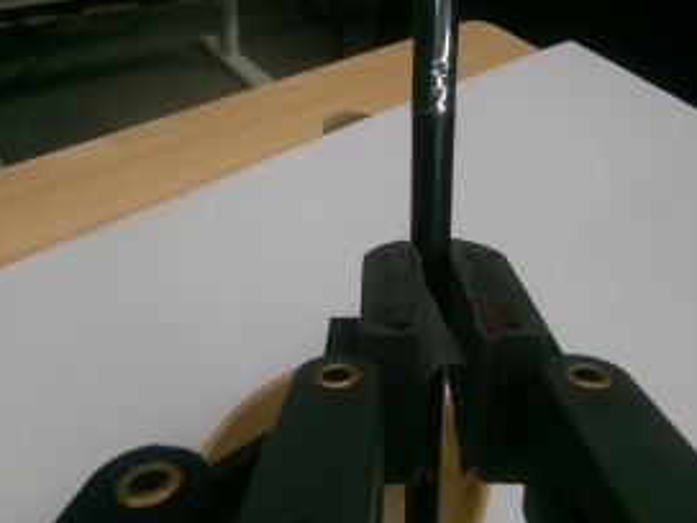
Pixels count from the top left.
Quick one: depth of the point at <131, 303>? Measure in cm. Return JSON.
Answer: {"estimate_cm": 26.0}
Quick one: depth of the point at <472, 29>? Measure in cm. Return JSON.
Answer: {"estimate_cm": 54.1}
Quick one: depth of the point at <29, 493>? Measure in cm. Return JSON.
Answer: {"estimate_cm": 20.1}
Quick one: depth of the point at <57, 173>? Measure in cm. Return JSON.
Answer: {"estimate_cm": 34.4}
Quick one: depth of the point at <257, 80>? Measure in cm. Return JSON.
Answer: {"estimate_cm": 161.6}
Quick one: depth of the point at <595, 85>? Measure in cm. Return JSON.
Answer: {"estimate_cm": 45.1}
